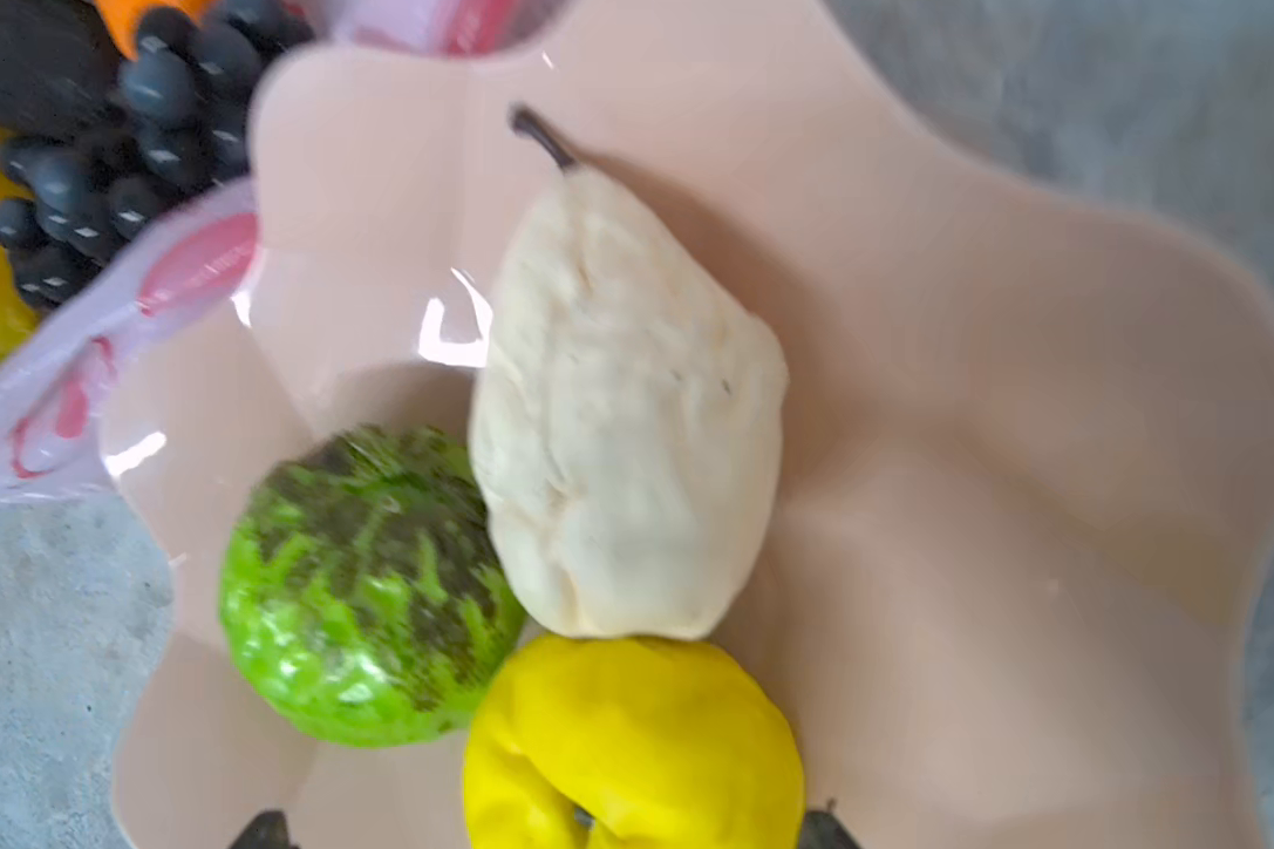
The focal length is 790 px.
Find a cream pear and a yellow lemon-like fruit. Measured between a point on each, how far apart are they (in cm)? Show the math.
Cream pear: pixel (624, 442), depth ≈ 14.3 cm
Yellow lemon-like fruit: pixel (635, 820), depth ≈ 14.2 cm
Gap across the image ≈ 6.3 cm
Depth gap = 14.3 − 14.2 = 0.1 cm
Total distance = √(gap across the image² + depth gap²) = √(6.3² + 0.1²) = 6.3 cm
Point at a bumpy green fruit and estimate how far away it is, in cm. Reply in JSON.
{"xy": [366, 589], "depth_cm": 16.5}
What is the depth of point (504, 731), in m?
0.16
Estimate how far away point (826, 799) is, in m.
0.18
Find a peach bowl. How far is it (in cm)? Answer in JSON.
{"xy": [1037, 380], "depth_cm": 13.3}
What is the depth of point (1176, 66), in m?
0.16
